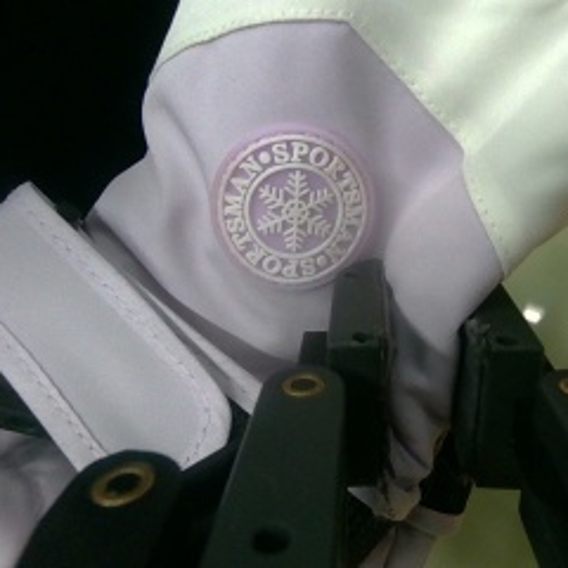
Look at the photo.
How wide does the hand have to open to take the round snowflake badge at pixel 289,185? In metres, please. No need to be exact. Reply in plain English.
Looks like 0.03 metres.
So how far away from us is the round snowflake badge at pixel 289,185 in this picture? In metres, please. No need to be exact. Reply in plain English.
0.09 metres from the camera.
